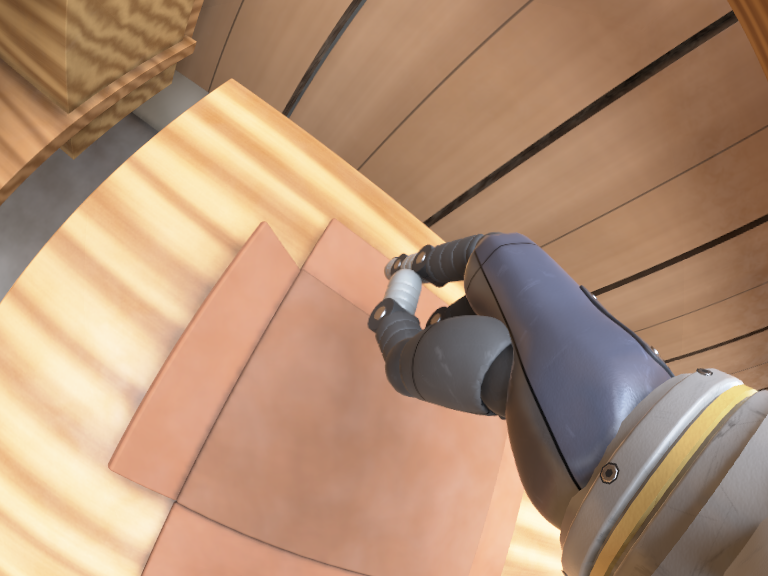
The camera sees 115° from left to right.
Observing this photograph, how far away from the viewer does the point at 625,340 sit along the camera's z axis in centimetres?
7.5

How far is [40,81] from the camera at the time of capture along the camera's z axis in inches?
13.37

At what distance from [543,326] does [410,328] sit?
0.07 meters

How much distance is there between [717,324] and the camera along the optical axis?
0.77m

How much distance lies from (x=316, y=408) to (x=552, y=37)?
0.62 meters

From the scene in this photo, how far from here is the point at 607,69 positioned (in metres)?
0.48

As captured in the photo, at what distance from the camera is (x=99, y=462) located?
6.30 inches

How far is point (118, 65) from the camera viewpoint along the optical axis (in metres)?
0.42

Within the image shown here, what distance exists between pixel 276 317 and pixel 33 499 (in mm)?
202

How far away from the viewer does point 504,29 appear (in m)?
0.50

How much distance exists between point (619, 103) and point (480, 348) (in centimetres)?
65.1

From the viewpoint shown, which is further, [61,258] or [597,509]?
[61,258]

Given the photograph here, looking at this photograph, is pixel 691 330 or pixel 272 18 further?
pixel 691 330

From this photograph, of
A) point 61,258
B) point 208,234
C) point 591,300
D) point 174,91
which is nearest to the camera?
point 591,300

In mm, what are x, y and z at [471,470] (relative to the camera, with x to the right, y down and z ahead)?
(74, 155, 293)

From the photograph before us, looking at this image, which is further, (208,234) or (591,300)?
(208,234)

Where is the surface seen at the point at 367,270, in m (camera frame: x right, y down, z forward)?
(-0.013, -0.014, 0.309)

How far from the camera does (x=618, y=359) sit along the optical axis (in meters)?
0.07

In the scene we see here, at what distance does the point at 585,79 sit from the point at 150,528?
0.76 m

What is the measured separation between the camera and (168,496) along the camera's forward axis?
169mm

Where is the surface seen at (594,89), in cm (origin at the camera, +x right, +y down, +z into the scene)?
(35.4, -33.4, 51.5)

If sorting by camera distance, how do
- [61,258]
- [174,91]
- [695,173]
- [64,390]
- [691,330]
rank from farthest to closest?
1. [174,91]
2. [691,330]
3. [695,173]
4. [61,258]
5. [64,390]

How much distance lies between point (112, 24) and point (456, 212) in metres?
0.76
